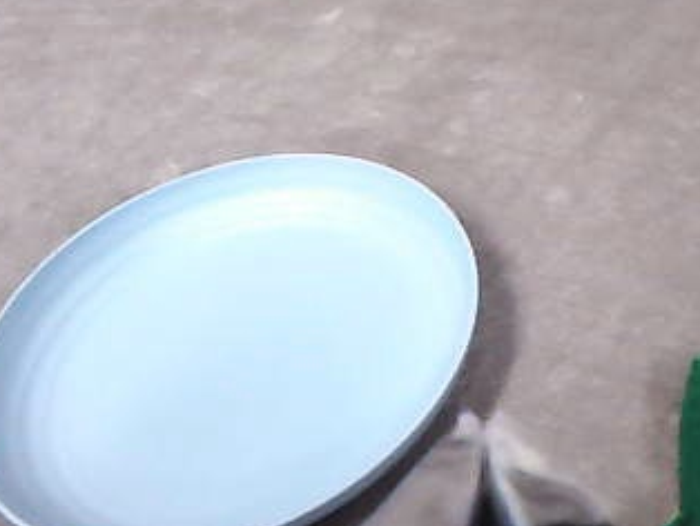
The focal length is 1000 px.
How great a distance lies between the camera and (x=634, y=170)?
443 millimetres

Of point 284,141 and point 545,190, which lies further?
point 284,141

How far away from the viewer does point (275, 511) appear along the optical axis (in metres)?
0.357

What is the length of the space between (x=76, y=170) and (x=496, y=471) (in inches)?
18.54

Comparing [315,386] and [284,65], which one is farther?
[284,65]

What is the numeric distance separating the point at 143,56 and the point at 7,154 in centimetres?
10.0

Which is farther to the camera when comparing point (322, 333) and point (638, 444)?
point (322, 333)

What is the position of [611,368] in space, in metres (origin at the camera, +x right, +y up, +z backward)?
(0.098, -0.040, -0.370)

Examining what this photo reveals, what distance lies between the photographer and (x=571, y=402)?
0.364m

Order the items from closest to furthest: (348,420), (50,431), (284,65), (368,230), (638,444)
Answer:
1. (638,444)
2. (348,420)
3. (50,431)
4. (368,230)
5. (284,65)

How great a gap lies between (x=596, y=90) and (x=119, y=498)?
0.948 ft

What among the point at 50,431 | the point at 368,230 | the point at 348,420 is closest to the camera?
the point at 348,420

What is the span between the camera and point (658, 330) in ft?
1.235

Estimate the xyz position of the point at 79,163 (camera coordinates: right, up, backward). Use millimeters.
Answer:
(-141, 53, -556)

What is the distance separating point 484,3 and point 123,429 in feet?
1.044

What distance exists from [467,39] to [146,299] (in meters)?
0.229

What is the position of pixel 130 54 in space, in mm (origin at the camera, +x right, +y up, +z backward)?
(-130, 125, -627)

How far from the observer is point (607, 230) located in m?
0.421

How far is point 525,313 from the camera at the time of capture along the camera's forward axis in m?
0.400

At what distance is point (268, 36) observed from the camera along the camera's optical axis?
1.984 ft

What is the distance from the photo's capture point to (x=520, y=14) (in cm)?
55.7

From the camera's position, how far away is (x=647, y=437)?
344mm

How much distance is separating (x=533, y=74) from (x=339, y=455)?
9.61 inches
